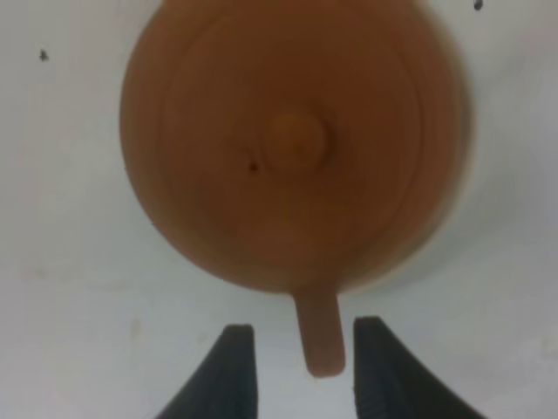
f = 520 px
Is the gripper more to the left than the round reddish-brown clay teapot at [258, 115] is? No.
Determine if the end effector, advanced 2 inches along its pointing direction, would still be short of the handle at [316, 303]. Yes.
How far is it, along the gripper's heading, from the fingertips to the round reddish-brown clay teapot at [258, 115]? Ignoring sideways offset, the round reddish-brown clay teapot at [258, 115] is ahead of the fingertips along the gripper's axis by 2.7 inches.
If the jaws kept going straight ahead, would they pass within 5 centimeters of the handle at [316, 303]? Yes.
